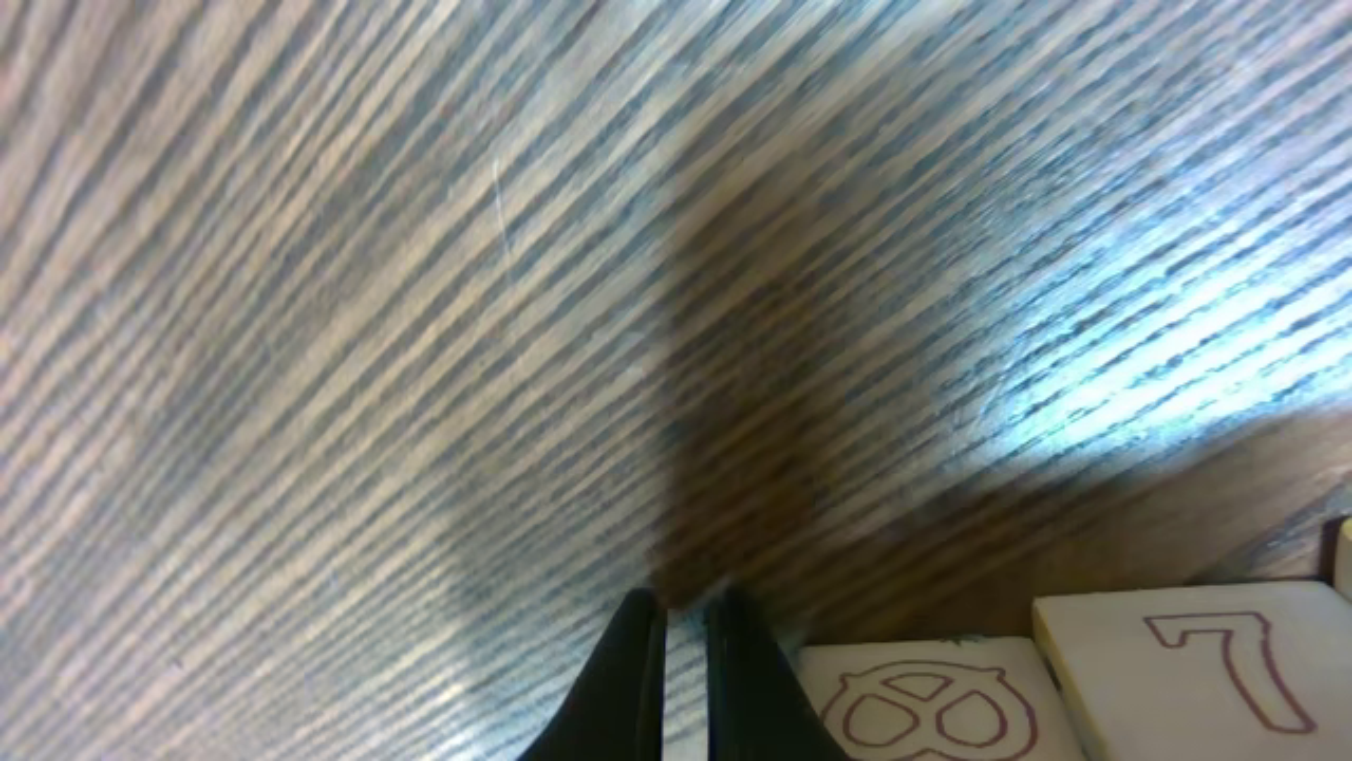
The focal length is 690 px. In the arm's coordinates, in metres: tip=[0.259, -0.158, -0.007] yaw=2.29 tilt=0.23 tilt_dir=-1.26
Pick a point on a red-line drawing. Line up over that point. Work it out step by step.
Red-line drawing: pixel (1241, 626)
Where the gripper would land: (676, 612)
Gap right in the picture ≈ 0.064 m
Gap up in the picture ≈ 0.016 m, ignoring height (the point only appears below the landing spot because of the viewpoint)
Picture right, in the arm's axes = (cos(yaw), sin(yaw)) = (cos(2.29), sin(2.29)) = (-0.659, 0.752)
Picture up, in the arm's axes = (-sin(yaw), cos(yaw)) = (-0.752, -0.659)
Move = gap right · picture right + gap up · picture up = 0.064 · (-0.659, 0.752) + 0.016 · (-0.752, -0.659) = (-0.054, 0.038) m
Target = tip + move = (0.259, -0.158) + (-0.054, 0.038) = (0.205, -0.120) m
Distance to move = √((-0.054)² + 0.038²) = 0.066 m
Lined up before moving (within 0.02 m)? 0.066 ≥ 0.02, so no
